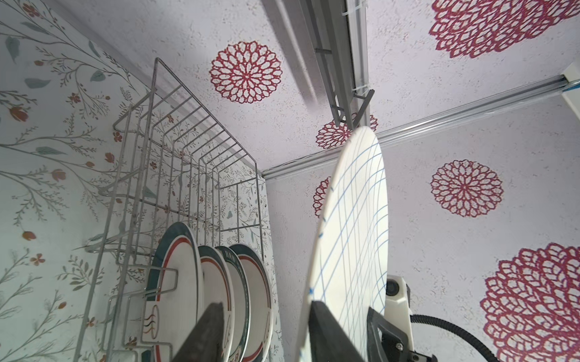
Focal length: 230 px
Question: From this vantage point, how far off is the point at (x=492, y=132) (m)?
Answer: 0.755 m

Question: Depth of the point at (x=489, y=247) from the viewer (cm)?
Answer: 67.4 cm

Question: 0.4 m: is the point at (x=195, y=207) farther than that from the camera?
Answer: Yes

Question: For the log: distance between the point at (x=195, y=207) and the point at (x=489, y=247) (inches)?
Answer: 30.9 in

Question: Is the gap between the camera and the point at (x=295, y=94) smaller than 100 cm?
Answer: Yes

